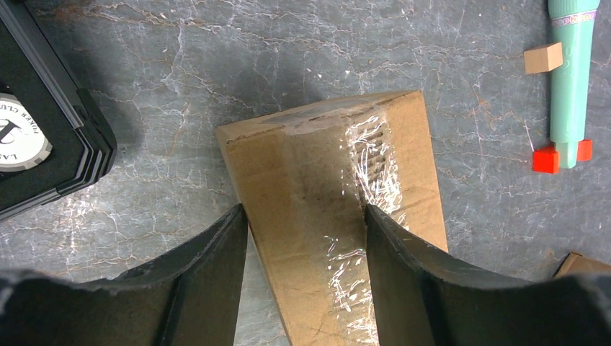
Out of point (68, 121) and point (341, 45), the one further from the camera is point (341, 45).
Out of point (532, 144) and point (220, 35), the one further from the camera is point (532, 144).
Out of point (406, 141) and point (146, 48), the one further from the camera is point (146, 48).
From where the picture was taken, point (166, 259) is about 86mm away.
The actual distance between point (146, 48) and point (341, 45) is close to 147mm.
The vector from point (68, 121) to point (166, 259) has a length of 108mm.
